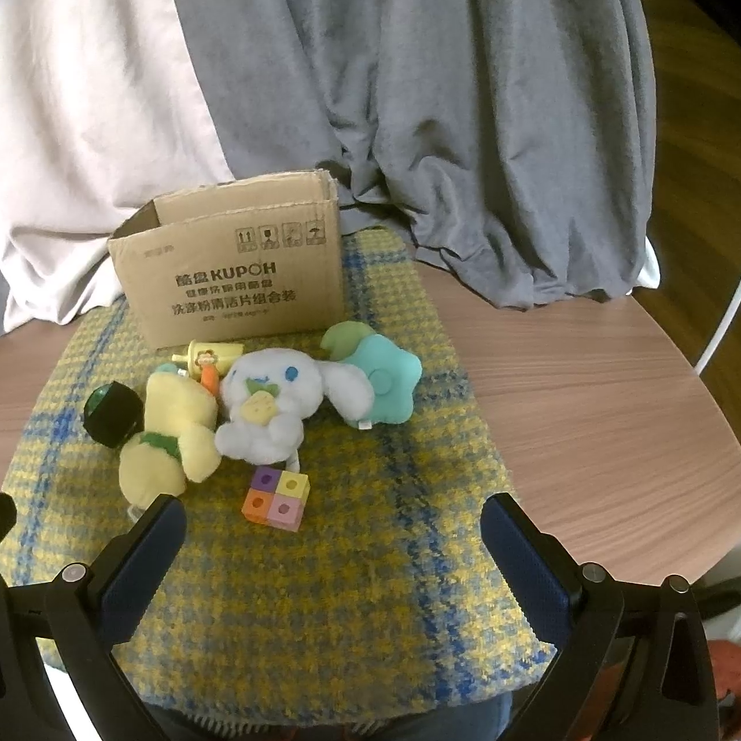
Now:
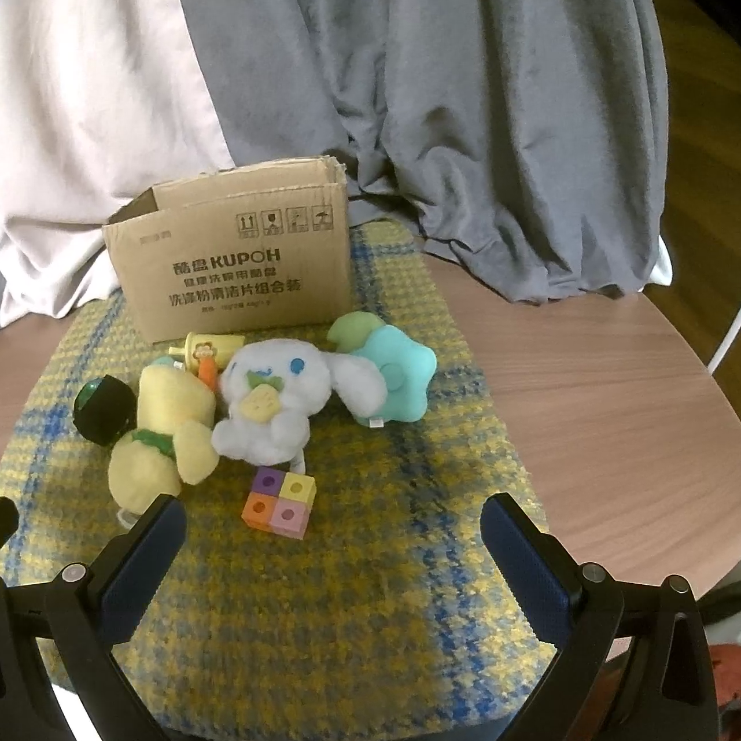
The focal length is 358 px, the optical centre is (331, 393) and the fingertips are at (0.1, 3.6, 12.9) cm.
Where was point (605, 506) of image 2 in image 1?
[587, 501]
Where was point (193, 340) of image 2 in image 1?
[195, 348]
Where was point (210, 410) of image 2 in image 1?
[212, 414]
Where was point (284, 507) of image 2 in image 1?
[280, 502]
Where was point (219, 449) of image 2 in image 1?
[221, 450]
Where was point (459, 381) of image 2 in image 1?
[444, 385]
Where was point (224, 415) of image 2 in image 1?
[225, 418]
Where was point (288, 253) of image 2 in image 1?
[284, 266]
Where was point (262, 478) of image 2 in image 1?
[261, 476]
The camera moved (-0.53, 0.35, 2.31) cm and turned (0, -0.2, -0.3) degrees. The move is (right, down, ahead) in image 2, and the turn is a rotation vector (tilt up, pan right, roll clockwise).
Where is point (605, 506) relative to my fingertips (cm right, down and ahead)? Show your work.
Same point in image 1: (587, 501)
Lens distortion: too large to triangulate
Depth by eye ≈ 21.6 cm
Right of the camera ≈ 22.2 cm
Down from the camera ≈ 9.1 cm
From the fingertips = (right, down, depth) − fingertips = (22.2, 9.1, 21.6) − (0.1, 3.6, 12.9) = (22.1, 5.5, 8.7) cm
Is that point where the fingertips would close? no
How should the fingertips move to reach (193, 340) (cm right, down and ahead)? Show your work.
Same point in image 1: (195, 348)
Lens distortion: small
Without the rotation = (195, 348) rotated by (0, 0.2, 0.3) degrees = (197, 347)
Parallax in y = 347 − 340 = 7 px, too small to triangulate
Depth by eye ≈ 31.4 cm
Right of the camera ≈ -12.9 cm
Down from the camera ≈ -5.0 cm
From the fingertips = (right, down, depth) − fingertips = (-12.9, -5.0, 31.4) − (0.1, 3.6, 12.9) = (-13.0, -8.6, 18.5) cm
Is that point where the fingertips would close? no
